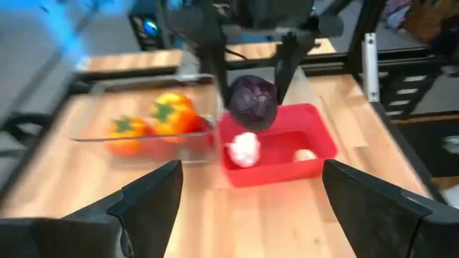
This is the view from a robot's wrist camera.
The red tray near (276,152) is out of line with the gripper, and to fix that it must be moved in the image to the left.
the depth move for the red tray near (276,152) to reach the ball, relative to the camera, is closer
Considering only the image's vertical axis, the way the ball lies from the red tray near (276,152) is up.
